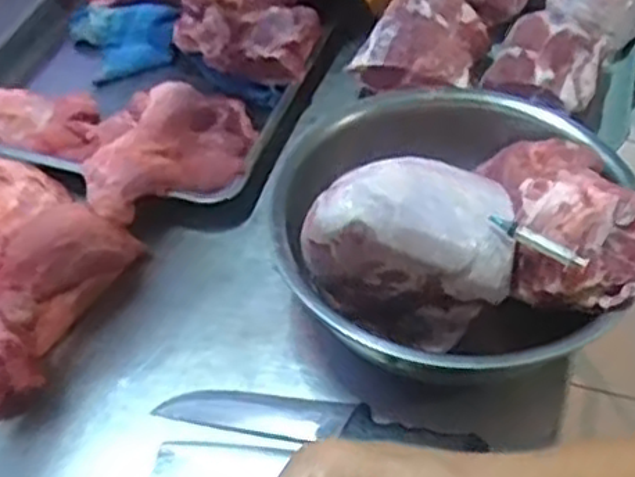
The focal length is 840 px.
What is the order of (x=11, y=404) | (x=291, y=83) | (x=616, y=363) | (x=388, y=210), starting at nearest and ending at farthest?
(x=388, y=210) < (x=11, y=404) < (x=291, y=83) < (x=616, y=363)

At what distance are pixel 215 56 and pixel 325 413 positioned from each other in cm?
50.1

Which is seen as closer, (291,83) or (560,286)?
(560,286)

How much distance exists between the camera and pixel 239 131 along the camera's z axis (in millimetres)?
1065

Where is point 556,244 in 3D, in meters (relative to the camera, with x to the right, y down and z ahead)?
(0.203, 0.005, 0.703)

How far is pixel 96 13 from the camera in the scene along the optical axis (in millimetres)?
1223

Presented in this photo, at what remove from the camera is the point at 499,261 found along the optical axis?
733 mm

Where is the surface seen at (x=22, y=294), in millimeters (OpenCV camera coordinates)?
(-277, 56, 832)

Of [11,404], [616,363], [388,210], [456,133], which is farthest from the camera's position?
[616,363]

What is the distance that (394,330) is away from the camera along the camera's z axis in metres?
0.811

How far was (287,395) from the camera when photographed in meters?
0.840

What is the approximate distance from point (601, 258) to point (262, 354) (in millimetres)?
353

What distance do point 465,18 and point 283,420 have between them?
614 millimetres

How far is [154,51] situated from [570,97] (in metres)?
0.554

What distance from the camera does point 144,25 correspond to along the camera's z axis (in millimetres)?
1198

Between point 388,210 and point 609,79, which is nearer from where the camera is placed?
point 388,210

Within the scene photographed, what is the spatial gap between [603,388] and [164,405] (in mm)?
1049

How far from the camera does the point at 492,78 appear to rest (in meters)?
1.098

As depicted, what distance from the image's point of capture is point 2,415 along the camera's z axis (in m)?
0.815

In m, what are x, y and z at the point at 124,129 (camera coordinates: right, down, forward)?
(-0.228, -0.127, 1.059)

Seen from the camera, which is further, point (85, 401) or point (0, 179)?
point (0, 179)

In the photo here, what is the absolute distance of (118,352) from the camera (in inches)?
34.14

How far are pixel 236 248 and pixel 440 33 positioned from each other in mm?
386
